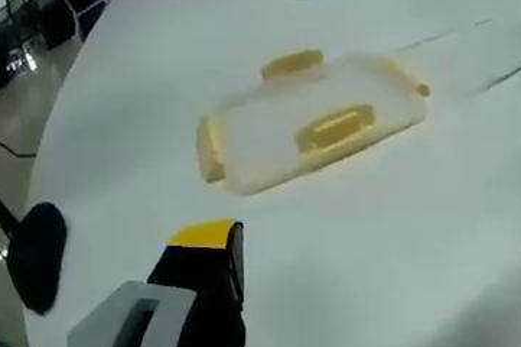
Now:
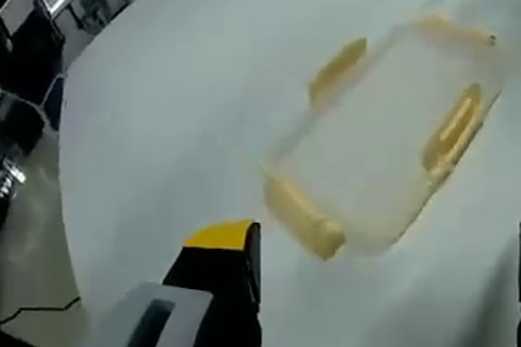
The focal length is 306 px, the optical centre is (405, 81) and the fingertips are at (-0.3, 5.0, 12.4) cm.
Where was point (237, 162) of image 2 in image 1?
[195, 105]
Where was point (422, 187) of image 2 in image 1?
[296, 166]
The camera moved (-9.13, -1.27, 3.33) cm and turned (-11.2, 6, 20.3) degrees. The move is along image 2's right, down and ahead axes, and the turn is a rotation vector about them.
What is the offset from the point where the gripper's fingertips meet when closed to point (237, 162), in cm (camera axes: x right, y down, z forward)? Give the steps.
Same point in image 1: (195, 105)
Lens distortion: too large to triangulate
Estimated depth ≈ 20.9 cm
Right of the camera ≈ -13.3 cm
Down from the camera ≈ 6.4 cm
From the fingertips = (right, down, depth) − fingertips = (-13.3, 6.4, 20.9) − (-0.3, 5.0, 12.4) = (-13.0, 1.4, 8.5) cm
Between the fingers? no
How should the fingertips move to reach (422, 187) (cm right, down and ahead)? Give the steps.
Same point in image 1: (296, 166)
Lens distortion: small
Corrected for the turn = (296, 166) rotated by (11.2, -6, -20.3) degrees = (291, 145)
Shift in x = 291 − 422 = -131 px
Pixels from centre = 291 − 405 = -114 px
Depth = (focal length × move right − pixels from centre × move ahead) ÷ shift = (306 × (-9.13) − (-114) × 3.33) ÷ (-131) = (-2793.78 − (-379.62)) ÷ (-131) = -2414.16 ÷ (-131) = 18.4 cm
Right of the camera ≈ 1.0 cm
Down from the camera ≈ 6.6 cm
From the fingertips = (right, down, depth) − fingertips = (1.0, 6.6, 18.4) − (-0.3, 5.0, 12.4) = (1.3, 1.6, 6.0) cm
Between the fingers? no
